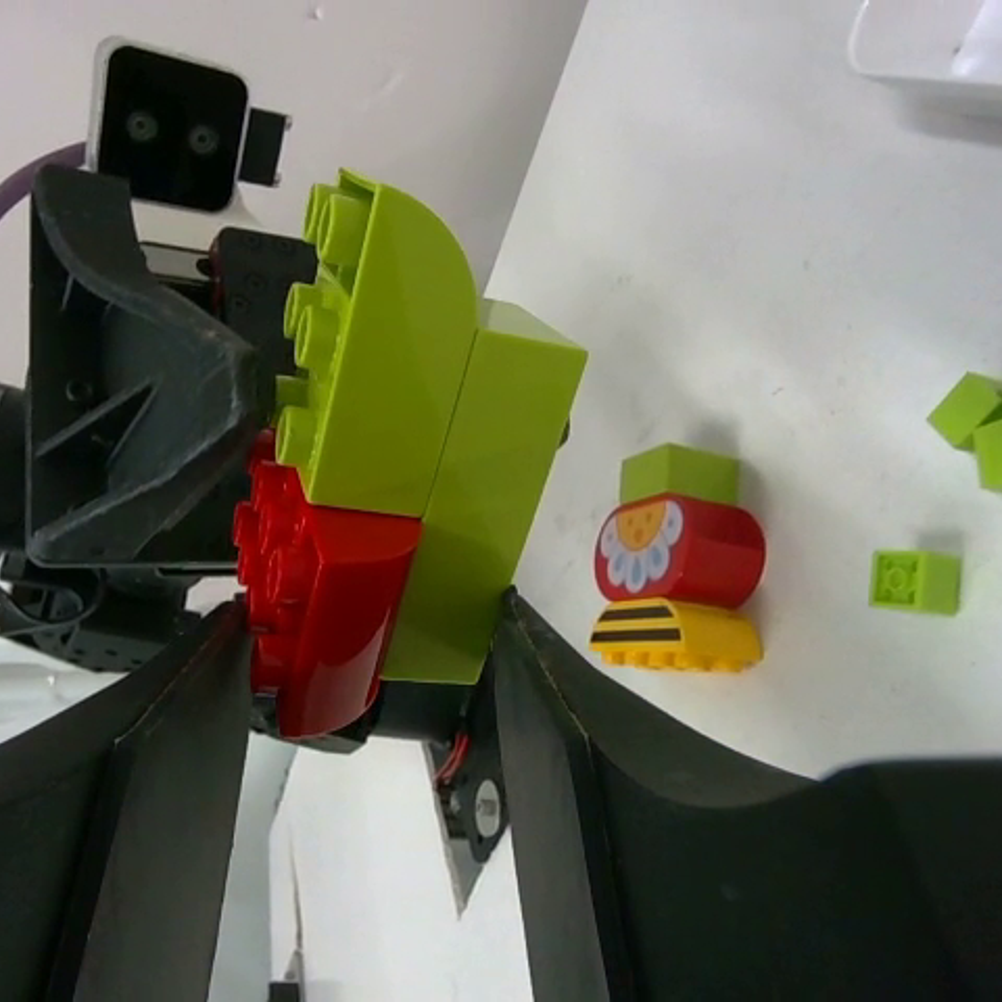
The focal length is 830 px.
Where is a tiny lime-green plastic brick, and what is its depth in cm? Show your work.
Pixel: (913, 579)
Edge pixels: (915, 552), (915, 610)
Apparent span = 610 − 552 = 58 px
Real span ≈ 1.5 cm
Distance from the camera = focal length × real span / apparent span = 830 × 1.5 / 58 = 21.5 cm
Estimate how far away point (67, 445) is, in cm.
18.3
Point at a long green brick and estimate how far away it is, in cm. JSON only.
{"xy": [522, 374], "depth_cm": 12.8}
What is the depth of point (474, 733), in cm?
47.5
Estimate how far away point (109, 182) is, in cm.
21.2
